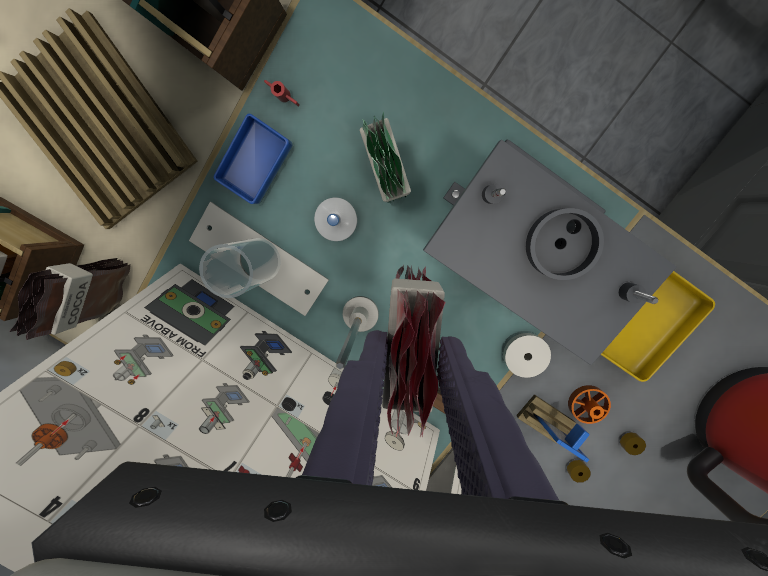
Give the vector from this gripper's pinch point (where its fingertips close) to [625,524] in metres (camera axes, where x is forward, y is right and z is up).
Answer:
(-0.138, 0.028, -0.006)

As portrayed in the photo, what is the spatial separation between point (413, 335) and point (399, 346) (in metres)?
0.03

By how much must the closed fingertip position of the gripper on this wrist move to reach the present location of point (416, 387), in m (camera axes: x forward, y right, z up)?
(-0.017, 0.001, -0.014)

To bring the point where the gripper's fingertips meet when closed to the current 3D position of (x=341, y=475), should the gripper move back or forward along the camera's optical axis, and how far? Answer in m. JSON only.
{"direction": "back", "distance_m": 0.116}

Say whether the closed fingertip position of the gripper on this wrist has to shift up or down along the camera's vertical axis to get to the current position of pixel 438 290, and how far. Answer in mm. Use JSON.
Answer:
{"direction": "up", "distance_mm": 36}

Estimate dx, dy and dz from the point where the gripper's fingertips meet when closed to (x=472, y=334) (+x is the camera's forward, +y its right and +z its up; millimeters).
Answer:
(282, 103, -25)

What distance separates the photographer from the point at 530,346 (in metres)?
0.47

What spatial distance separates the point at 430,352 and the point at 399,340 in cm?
2.9

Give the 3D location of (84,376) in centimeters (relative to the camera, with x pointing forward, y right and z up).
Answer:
(35.5, -29.3, -8.7)

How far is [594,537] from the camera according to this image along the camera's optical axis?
63 millimetres

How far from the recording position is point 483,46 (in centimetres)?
112.8

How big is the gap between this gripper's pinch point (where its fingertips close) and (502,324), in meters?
0.31

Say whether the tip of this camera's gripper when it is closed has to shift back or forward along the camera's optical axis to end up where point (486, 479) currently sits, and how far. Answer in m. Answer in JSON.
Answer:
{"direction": "back", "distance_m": 0.112}

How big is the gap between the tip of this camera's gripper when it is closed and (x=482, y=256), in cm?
15.1

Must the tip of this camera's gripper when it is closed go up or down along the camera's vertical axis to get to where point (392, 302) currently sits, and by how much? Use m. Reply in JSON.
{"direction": "up", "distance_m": 0.029}

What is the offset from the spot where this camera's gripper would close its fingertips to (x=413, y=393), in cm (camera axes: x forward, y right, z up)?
(0.2, 0.1, -2.3)

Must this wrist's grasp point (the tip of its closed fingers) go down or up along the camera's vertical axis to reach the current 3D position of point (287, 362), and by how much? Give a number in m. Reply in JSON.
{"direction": "down", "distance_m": 0.058}

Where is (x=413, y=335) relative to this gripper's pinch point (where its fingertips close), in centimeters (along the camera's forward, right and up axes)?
(-2.7, -0.2, 1.4)

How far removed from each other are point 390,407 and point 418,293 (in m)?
0.06

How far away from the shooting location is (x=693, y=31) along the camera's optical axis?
109.4 cm
